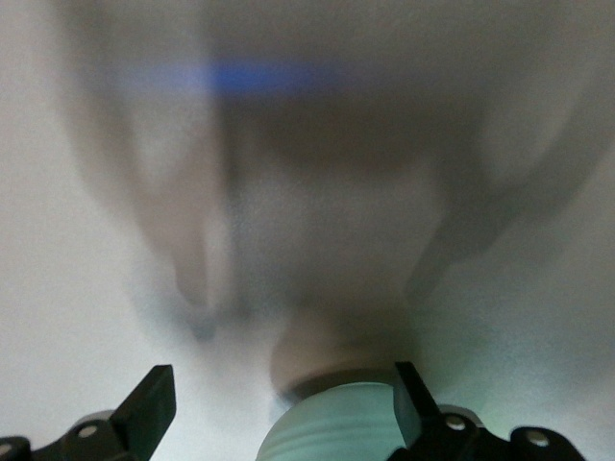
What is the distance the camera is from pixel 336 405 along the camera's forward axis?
177 mm

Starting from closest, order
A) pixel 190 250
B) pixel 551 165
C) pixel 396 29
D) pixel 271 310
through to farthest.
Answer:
pixel 396 29
pixel 551 165
pixel 190 250
pixel 271 310

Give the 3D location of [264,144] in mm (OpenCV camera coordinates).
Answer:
(-13, -26, 109)

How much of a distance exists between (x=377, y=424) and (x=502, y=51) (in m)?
0.152

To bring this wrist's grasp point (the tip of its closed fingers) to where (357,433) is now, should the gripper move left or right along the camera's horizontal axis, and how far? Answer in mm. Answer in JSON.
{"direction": "right", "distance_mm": 32}

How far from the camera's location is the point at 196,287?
0.491 feet

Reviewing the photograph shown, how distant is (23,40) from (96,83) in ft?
0.059

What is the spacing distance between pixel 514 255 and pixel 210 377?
15.7cm

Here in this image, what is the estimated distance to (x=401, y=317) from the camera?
0.534 ft

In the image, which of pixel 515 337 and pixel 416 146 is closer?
pixel 416 146

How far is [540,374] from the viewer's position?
19.2 cm

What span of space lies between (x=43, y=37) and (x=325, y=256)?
4.09 inches

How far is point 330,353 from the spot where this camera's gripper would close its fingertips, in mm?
28

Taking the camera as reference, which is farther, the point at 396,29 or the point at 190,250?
the point at 190,250

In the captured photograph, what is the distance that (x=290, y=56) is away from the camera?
94 millimetres

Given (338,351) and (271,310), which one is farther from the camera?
(338,351)

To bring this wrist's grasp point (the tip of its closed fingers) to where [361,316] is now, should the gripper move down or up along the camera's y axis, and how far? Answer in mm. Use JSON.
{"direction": "up", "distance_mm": 23}

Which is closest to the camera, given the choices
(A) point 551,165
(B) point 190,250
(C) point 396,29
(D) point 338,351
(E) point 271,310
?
(C) point 396,29

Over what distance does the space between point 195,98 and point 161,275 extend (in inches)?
2.91

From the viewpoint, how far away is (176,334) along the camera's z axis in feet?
0.560

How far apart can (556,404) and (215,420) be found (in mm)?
203

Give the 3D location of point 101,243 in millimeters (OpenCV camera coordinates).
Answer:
(-76, 4, 134)

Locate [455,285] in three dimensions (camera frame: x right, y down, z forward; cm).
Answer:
(5.8, 2.1, 14.8)

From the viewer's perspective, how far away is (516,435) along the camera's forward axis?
0.318 feet

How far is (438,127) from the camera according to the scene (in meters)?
0.105

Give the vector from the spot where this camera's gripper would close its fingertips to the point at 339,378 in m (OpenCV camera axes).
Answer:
(0.027, 0.019, 0.036)

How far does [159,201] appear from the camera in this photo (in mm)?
123
